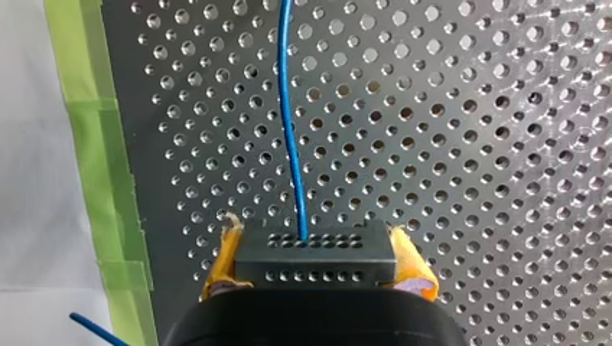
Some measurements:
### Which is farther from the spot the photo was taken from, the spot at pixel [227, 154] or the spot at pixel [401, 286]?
The spot at pixel [227, 154].

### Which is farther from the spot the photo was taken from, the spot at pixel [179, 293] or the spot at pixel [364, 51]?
The spot at pixel [179, 293].

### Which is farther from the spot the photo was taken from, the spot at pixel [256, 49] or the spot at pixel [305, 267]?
The spot at pixel [256, 49].

